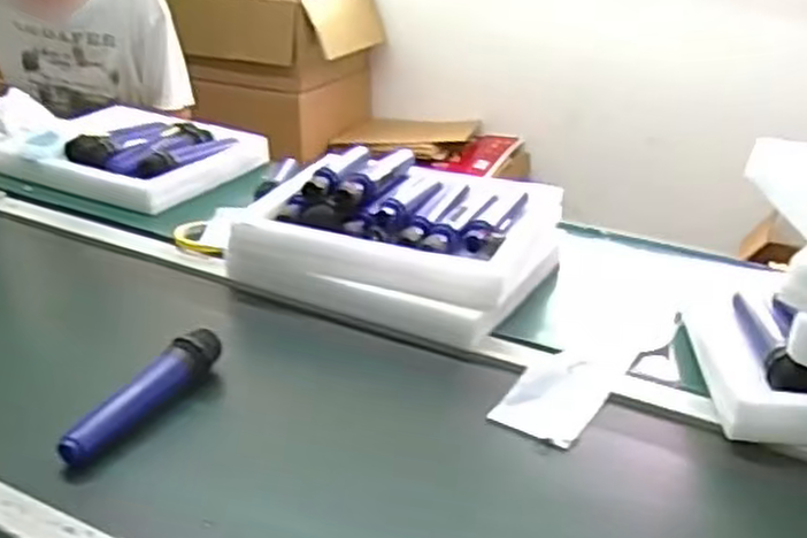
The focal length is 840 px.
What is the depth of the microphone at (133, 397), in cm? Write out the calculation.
Opposite edges: (65, 466), (216, 336)
Physical span across the line of sight ~ 19.5 cm
Apparent span = sqrt((216 - 65)**2 + (466 - 336)**2) = 199 px
Depth = focal length * physical span / apparent span = 840 * 19.5 / 199 = 82.3 cm
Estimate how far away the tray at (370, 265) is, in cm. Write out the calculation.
Opposite edges: (243, 210), (548, 276)
Physical span across the line of sight ~ 40.8 cm
Apparent span = sqrt((548 - 243)**2 + (276 - 210)**2) = 312 px
Depth = focal length * physical span / apparent span = 840 * 40.8 / 312 = 109.8 cm
